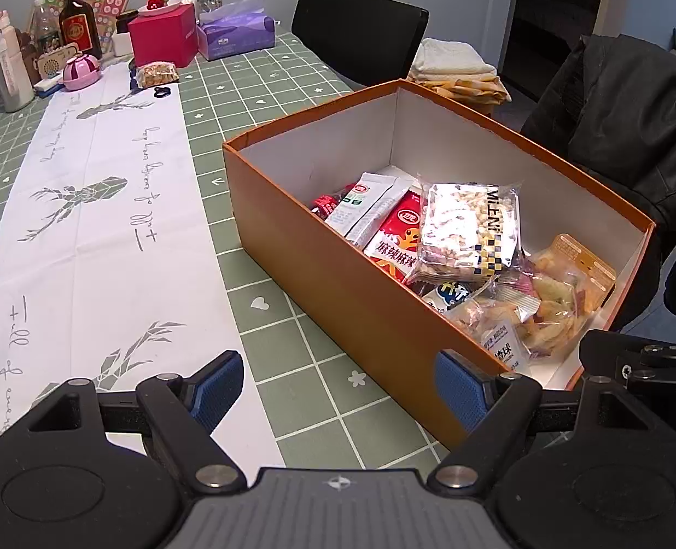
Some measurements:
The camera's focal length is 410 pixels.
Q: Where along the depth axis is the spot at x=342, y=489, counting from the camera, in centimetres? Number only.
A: 5.9
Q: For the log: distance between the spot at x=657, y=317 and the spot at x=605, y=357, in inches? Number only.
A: 61.7
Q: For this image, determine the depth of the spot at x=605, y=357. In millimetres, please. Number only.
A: 134
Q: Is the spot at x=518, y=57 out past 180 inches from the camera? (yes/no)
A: No.
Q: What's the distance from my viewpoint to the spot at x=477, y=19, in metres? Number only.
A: 1.202
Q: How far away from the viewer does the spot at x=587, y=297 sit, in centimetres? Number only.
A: 29.7
